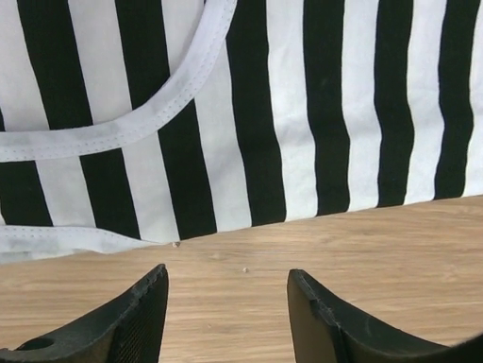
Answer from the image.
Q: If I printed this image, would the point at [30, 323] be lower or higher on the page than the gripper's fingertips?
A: The point at [30, 323] is lower in the image.
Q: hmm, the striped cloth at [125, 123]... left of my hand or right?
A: I'd say left.
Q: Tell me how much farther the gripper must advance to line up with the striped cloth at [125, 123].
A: 6.9 centimeters in the pointing direction.
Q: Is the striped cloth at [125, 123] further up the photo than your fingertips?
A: Yes.
